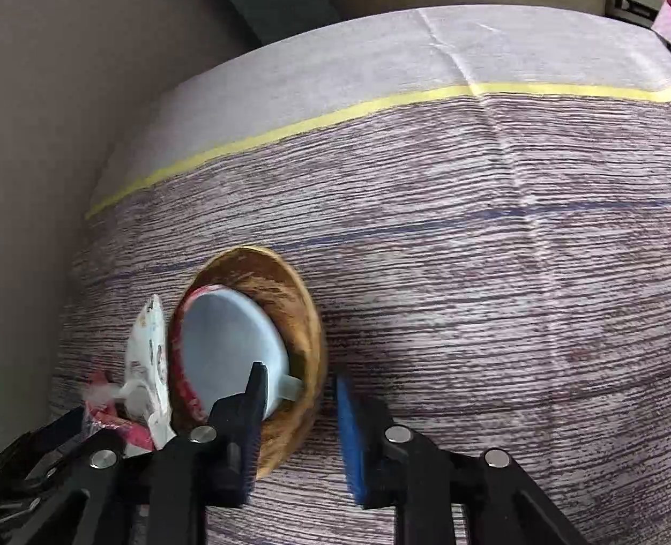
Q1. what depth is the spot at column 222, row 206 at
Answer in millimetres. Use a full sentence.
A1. In camera coordinates, the spot at column 222, row 206 has a depth of 212 mm.

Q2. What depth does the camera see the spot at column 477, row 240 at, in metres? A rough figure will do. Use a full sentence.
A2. From the lens, the spot at column 477, row 240 is about 0.15 m away.

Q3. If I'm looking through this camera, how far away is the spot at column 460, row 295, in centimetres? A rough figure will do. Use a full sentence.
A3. From the viewpoint of this photo, the spot at column 460, row 295 is 14 cm away.

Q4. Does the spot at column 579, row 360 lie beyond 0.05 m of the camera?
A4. Yes.

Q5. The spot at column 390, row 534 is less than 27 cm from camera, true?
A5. Yes.

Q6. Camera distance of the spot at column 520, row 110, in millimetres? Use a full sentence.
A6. In camera coordinates, the spot at column 520, row 110 has a depth of 160 mm.

